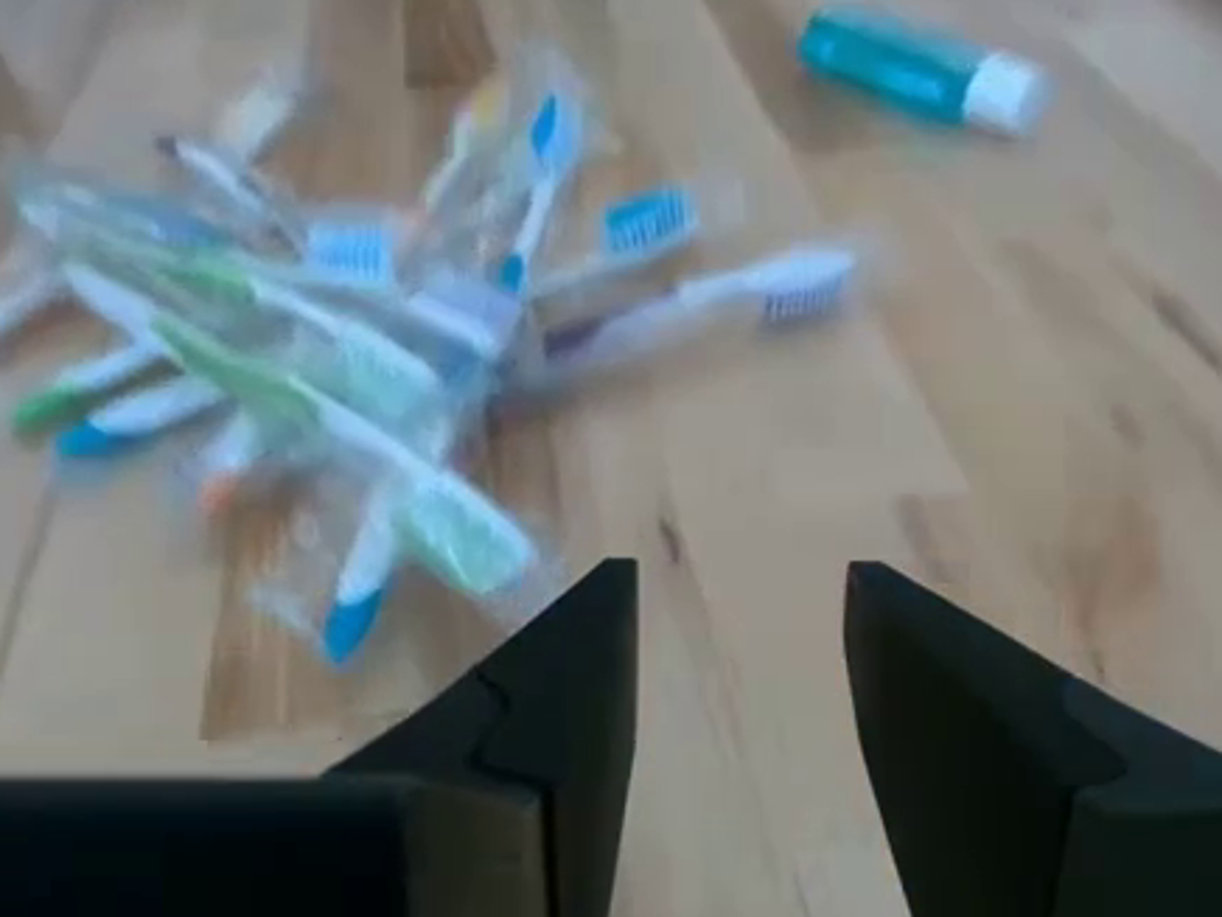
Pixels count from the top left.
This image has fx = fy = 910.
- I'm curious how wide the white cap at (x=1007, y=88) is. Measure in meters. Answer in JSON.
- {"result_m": 0.026}
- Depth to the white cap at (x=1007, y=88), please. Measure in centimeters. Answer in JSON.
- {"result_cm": 30.6}
